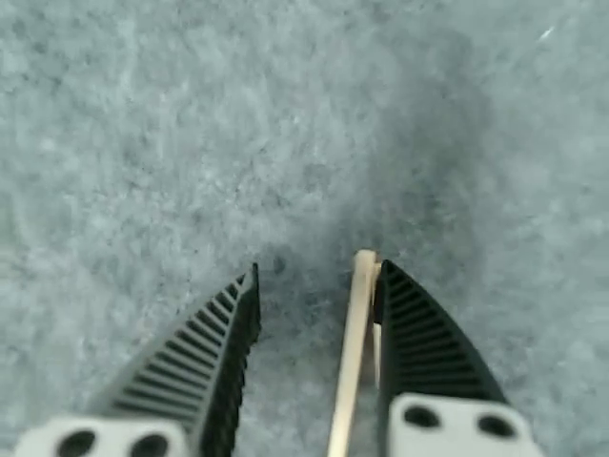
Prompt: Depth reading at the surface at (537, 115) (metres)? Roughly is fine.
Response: 0.14 m

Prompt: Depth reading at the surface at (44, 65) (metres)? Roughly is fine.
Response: 0.11 m

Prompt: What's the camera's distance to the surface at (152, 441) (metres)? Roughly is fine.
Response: 0.07 m

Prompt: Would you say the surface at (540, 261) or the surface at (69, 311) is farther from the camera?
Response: the surface at (540, 261)

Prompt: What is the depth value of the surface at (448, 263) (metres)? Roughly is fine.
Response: 0.14 m

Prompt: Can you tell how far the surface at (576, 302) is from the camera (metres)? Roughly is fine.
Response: 0.15 m

